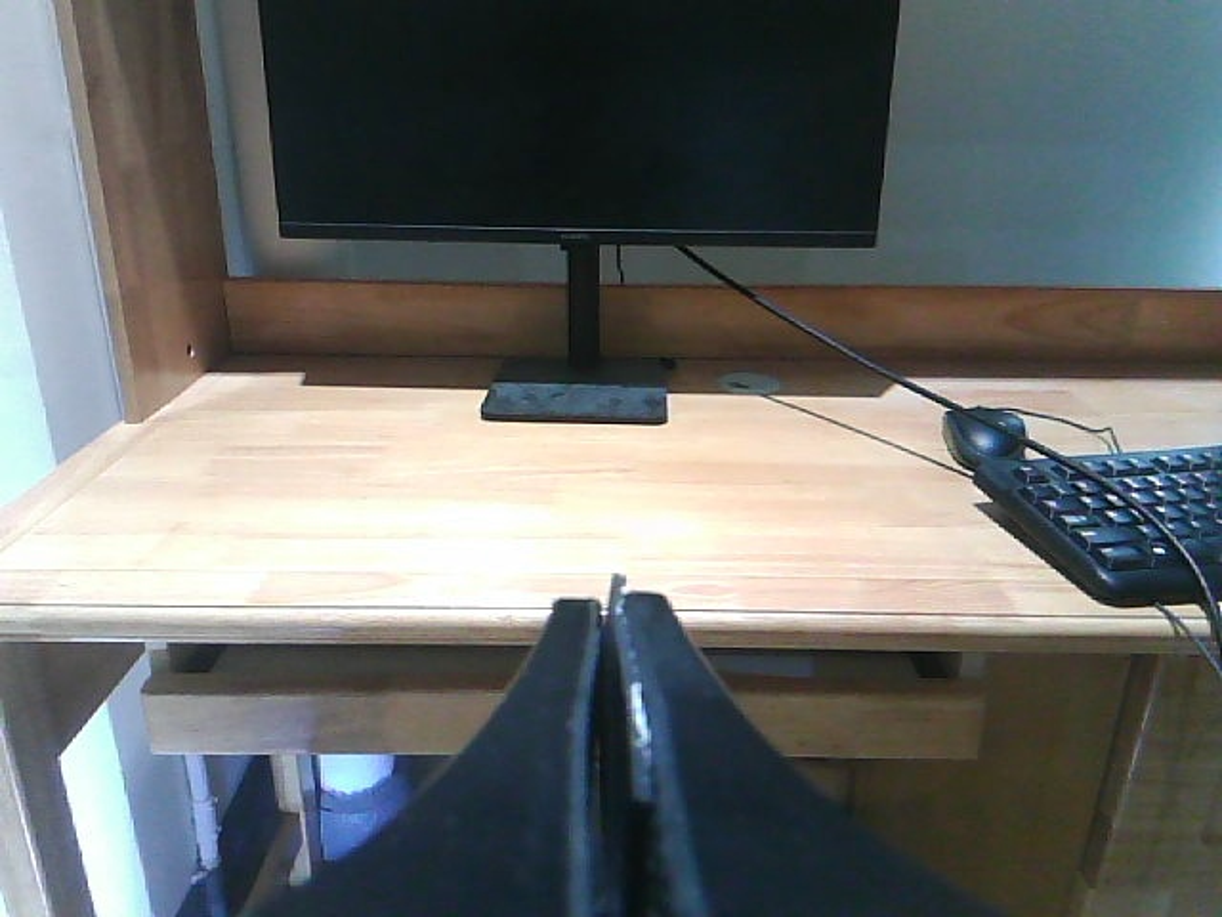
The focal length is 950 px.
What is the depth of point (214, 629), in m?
0.564
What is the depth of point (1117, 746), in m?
0.631
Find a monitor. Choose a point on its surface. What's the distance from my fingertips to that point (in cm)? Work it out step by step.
Where the fingertips would meet: at (610, 663), depth ≈ 12.0 cm
Monitor: at (575, 115), depth ≈ 81.8 cm
Forward = object depth - fingertip depth = 81.8 - 12.0 = 69.8 cm
Right of the fingertips ≈ -3.0 cm
Down from the fingertips ≈ -29.8 cm
Straight-line distance = sqrt(forward^2 + right^2 + down^2) = sqrt(69.8^2 + (-3.0)^2 + (-29.8)^2) = 76.0 cm
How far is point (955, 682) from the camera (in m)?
0.605
